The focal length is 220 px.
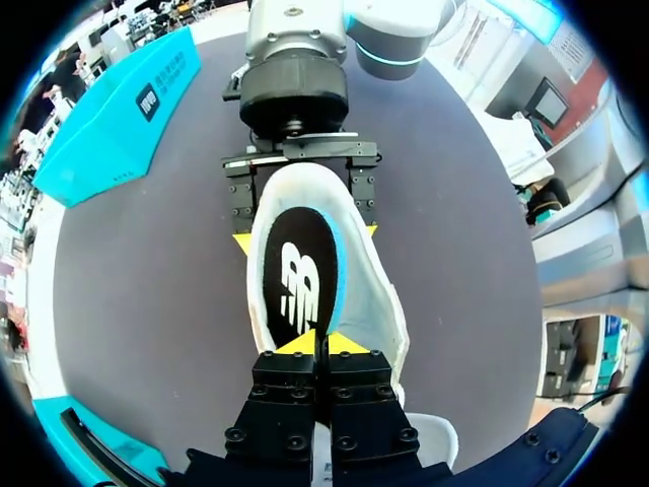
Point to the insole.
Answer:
[299,288]

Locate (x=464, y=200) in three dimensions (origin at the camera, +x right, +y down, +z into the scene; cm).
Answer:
(20.6, -7.0, 25.7)

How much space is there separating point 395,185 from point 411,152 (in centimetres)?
7.2

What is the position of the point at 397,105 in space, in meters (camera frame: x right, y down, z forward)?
(0.132, -0.255, 0.303)

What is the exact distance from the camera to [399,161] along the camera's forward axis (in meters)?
0.263

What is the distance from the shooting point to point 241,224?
0.572 ft

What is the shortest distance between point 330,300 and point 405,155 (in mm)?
250

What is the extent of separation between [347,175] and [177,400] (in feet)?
1.125

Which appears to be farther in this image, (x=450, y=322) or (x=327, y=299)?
(x=450, y=322)

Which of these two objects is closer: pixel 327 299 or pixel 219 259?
pixel 327 299

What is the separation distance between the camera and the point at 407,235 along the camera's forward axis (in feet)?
0.765

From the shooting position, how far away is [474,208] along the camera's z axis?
25.6cm

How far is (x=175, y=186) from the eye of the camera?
9.00 inches

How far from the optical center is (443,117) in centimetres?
31.2

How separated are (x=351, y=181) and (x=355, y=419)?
0.162 meters

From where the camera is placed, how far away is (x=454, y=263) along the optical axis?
0.229m

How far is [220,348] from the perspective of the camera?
18.4cm

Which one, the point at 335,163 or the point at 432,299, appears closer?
the point at 432,299
